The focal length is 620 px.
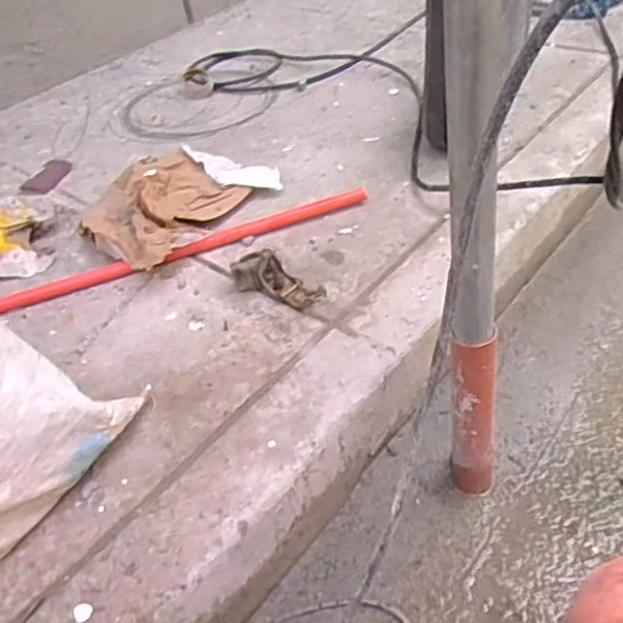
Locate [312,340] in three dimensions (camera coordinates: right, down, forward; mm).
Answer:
(1, 44, 923)

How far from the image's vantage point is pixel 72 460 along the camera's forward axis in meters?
0.73

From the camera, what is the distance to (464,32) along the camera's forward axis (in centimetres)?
52.0

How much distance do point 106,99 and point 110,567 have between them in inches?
51.35

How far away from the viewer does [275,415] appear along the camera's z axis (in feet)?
2.72

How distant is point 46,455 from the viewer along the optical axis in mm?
696

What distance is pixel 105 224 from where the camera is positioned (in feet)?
3.60

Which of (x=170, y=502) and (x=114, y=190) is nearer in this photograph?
(x=170, y=502)

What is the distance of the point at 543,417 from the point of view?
0.99 m

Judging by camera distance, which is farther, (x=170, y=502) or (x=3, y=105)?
(x=3, y=105)

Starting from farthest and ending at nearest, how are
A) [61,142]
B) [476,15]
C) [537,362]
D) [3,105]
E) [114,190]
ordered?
[3,105]
[61,142]
[114,190]
[537,362]
[476,15]

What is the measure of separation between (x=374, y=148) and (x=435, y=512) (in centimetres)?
77.3

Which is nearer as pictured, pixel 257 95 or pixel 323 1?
pixel 257 95

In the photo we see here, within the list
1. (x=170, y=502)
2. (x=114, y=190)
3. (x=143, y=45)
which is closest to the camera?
(x=170, y=502)

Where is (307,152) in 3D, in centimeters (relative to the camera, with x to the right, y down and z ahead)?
(-0.8, -34.6, 134.3)

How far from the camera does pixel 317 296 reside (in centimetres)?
95.9

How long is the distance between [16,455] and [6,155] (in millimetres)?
1038

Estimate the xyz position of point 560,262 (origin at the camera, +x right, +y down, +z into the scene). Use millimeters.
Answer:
(508, -100, 1259)

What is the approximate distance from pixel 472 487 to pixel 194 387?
0.43m

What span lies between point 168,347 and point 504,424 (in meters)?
0.54

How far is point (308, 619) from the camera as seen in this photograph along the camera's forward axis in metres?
0.80

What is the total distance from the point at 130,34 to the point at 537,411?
1574mm

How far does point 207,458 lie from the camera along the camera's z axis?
0.79 m
